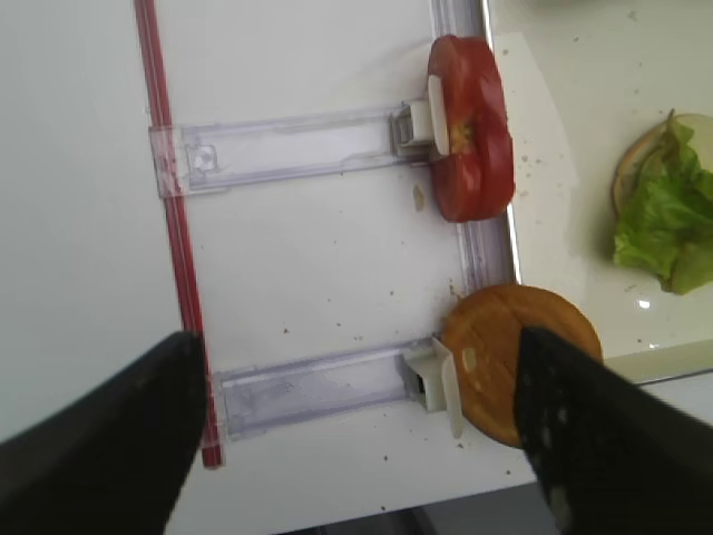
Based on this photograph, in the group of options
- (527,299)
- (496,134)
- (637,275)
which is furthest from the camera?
(637,275)

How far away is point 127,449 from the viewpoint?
0.084 metres

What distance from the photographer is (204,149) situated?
30.7cm

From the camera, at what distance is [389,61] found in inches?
12.54

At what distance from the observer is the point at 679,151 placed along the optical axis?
0.311m

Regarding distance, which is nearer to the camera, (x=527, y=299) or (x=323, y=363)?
(x=527, y=299)

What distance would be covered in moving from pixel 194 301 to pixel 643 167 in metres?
0.266

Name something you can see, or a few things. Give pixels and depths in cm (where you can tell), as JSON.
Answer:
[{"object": "round orange-brown slice", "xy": [518, 361]}, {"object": "green lettuce leaf", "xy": [668, 217], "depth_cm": 29.5}]

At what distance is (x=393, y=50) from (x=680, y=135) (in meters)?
0.168

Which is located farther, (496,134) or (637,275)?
(637,275)

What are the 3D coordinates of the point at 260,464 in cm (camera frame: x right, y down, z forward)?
(-5.7, 12.9, 31.8)

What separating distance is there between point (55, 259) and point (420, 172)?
0.687ft

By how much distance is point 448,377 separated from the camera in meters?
0.284

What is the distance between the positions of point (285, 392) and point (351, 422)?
43 millimetres

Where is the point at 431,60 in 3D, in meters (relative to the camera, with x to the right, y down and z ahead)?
(0.038, -0.092, 0.281)

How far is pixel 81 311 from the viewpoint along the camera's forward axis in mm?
302

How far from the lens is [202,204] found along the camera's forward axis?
308mm

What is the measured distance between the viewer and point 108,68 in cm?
30.0
